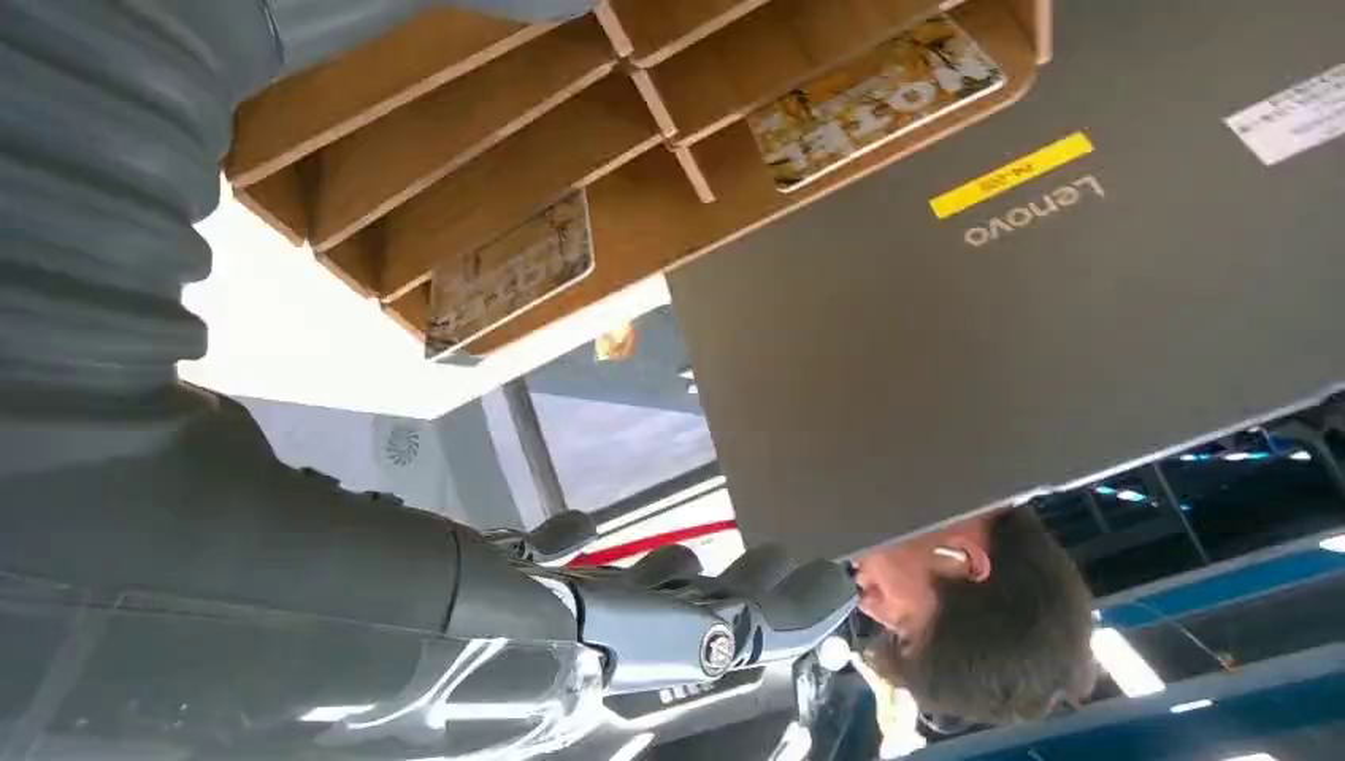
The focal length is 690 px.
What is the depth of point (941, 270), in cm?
32.8
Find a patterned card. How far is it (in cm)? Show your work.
Pixel: (927, 72)
Endpoints: (762, 153), (978, 46)
Span in the image = sqrt((978 - 762)^2 + (153 - 46)^2) = 241 px
Actual span: about 5.5 cm
Depth = focal length * actual span / span in the image = 690 * 5.5 / 241 = 15.7 cm
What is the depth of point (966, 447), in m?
0.29
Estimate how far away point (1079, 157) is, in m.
0.32
